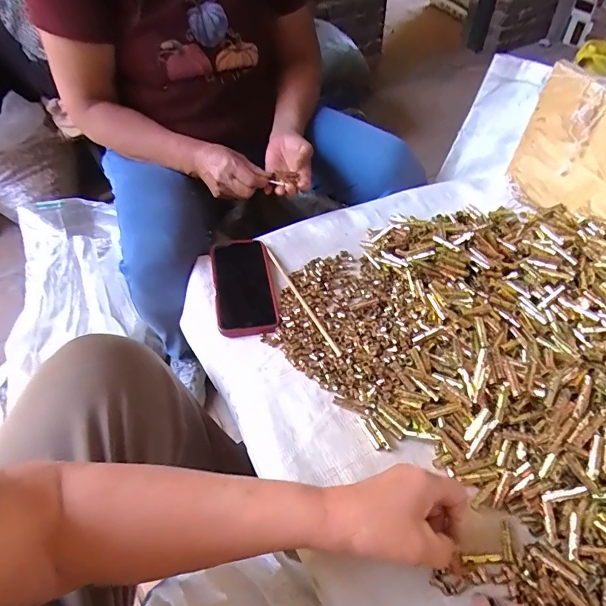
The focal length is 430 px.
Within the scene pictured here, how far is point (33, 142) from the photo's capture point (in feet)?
3.395

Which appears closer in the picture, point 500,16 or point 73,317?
point 73,317

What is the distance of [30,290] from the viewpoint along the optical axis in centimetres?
81.4

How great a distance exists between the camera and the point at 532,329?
525 millimetres

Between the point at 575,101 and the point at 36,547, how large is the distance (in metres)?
0.731

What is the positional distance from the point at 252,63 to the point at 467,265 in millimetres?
470

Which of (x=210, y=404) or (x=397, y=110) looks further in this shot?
(x=397, y=110)

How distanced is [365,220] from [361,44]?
1.371m

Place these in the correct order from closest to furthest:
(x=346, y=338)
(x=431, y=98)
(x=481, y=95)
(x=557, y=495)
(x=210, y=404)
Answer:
(x=557, y=495), (x=346, y=338), (x=481, y=95), (x=210, y=404), (x=431, y=98)

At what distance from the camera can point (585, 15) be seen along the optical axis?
1.893 metres

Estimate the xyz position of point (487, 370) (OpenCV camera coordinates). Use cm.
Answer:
(19.8, 7.2, 45.5)

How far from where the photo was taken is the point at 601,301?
513 mm

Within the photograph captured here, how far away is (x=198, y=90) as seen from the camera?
2.148 feet

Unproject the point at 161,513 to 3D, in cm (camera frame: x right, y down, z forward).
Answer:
(-10.3, 15.2, 30.9)

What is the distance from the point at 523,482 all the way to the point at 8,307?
111.9 cm

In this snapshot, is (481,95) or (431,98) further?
(431,98)

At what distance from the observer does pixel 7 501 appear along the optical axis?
274 mm

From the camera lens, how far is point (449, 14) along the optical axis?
86.14 inches

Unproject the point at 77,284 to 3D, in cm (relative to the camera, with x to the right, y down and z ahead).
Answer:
(-43.5, -3.6, 82.3)

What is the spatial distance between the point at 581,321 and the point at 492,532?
0.874ft

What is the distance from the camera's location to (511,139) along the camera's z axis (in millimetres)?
688

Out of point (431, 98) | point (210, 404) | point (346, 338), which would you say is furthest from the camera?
point (431, 98)

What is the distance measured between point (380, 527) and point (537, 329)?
1.102 feet
